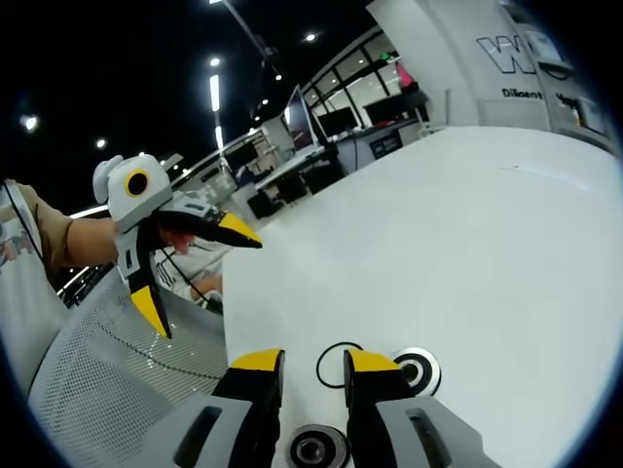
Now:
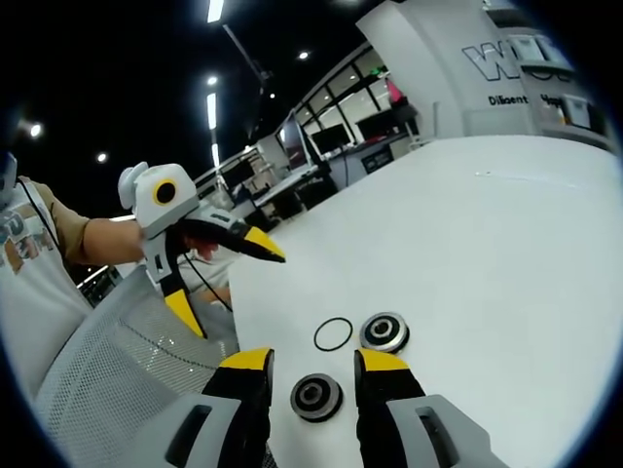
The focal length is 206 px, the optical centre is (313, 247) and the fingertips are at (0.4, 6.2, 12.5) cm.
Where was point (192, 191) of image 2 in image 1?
[164, 181]
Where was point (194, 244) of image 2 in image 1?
[169, 236]
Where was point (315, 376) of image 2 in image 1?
[314, 428]
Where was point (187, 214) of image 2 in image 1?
[161, 206]
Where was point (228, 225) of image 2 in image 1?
[202, 214]
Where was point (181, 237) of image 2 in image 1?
[157, 230]
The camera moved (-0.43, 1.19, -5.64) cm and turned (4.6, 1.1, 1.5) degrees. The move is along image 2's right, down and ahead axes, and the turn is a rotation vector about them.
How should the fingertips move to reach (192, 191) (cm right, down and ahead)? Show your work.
In image 1: (164, 181)
Lens distortion: too large to triangulate
Depth by eye ≈ 18.4 cm
Right of the camera ≈ -12.8 cm
Down from the camera ≈ -5.9 cm
Offset = (right, down, depth) - fingertips = (-12.8, -5.9, 18.4) - (0.4, 6.2, 12.5) = (-13.2, -12.1, 5.9) cm
Between the fingers? no
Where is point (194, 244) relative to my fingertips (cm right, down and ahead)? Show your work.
In image 1: (169, 236)
Lens distortion: too large to triangulate
Depth by eye ≈ 22.0 cm
Right of the camera ≈ -14.6 cm
Down from the camera ≈ -0.4 cm
Offset = (right, down, depth) - fingertips = (-14.6, -0.4, 22.0) - (0.4, 6.2, 12.5) = (-15.0, -6.6, 9.5) cm
Between the fingers? no
